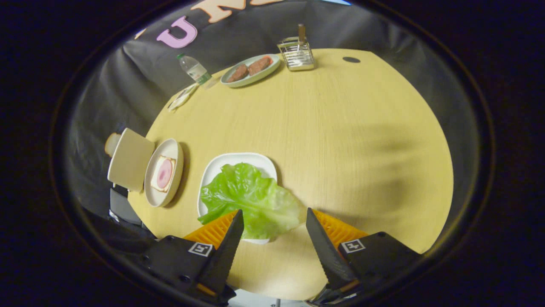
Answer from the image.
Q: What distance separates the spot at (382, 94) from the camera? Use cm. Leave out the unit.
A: 21.4
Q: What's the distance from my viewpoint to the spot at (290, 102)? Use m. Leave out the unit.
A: 0.272
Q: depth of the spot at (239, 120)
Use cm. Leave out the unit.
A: 29.3
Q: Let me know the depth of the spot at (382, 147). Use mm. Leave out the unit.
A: 177
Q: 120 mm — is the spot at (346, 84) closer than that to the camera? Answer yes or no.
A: no
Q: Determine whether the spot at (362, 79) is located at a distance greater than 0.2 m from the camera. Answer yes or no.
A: yes
